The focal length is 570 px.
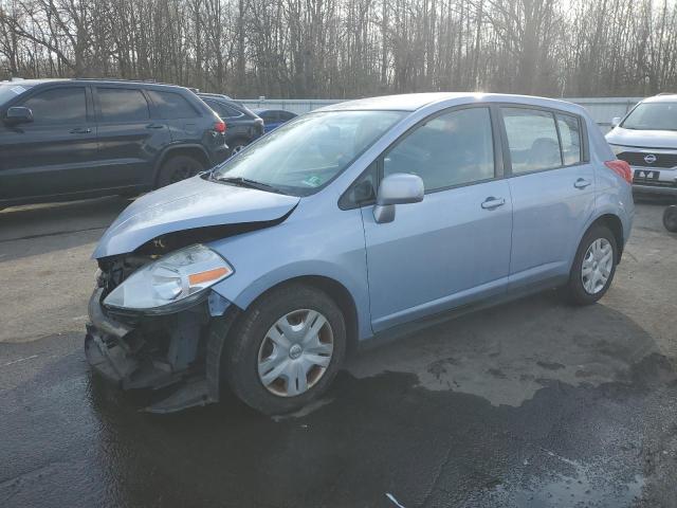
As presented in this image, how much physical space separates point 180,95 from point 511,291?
6.40 m

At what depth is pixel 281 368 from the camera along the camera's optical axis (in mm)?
3037

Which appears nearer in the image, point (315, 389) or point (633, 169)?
point (315, 389)

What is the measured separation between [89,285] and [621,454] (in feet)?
14.7

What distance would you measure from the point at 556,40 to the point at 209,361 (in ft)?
108

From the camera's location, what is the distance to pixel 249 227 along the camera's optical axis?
3012mm

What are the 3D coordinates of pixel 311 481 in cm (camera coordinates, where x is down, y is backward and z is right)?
(104, -260, -12)

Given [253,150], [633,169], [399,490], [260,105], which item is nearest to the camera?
[399,490]

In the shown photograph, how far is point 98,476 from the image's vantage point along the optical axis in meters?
2.63

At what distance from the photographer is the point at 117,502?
248cm

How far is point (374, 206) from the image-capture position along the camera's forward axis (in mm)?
3277

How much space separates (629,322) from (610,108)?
696 inches

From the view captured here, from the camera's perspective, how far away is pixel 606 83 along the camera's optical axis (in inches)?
1162

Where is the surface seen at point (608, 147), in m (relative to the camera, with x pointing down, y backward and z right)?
(-0.91, -4.84, 2.31)

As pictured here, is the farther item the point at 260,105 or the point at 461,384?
the point at 260,105

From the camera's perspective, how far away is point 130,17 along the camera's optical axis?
1266 inches

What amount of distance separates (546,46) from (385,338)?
104 feet

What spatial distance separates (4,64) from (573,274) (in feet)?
105

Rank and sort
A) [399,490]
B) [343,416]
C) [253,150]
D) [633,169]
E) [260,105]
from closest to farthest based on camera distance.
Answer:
[399,490] < [343,416] < [253,150] < [633,169] < [260,105]

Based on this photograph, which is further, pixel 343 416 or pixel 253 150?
pixel 253 150

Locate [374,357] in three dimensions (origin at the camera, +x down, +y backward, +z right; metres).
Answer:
(0.70, -3.84, 0.25)

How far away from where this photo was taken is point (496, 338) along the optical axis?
4.15m

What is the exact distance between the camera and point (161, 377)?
2.88 m
